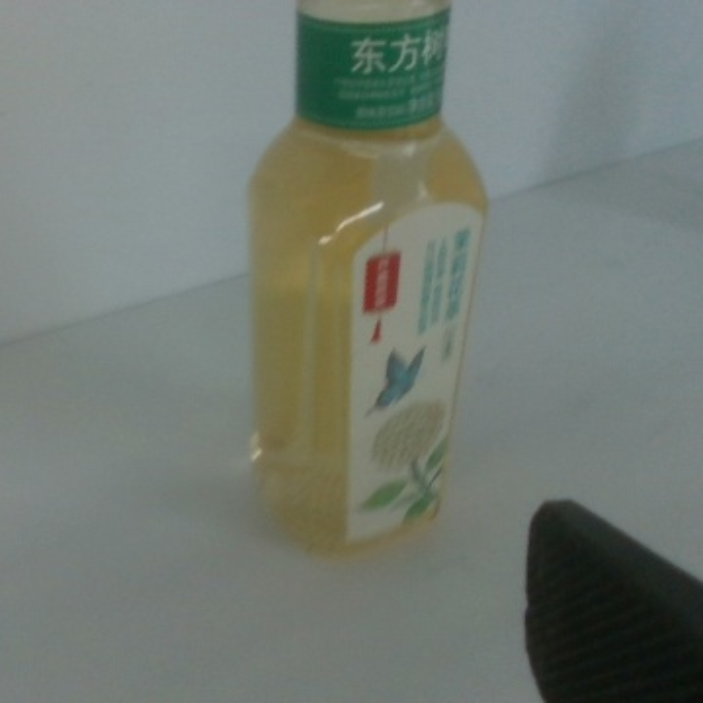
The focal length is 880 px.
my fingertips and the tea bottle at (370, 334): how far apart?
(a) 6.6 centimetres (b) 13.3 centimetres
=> b
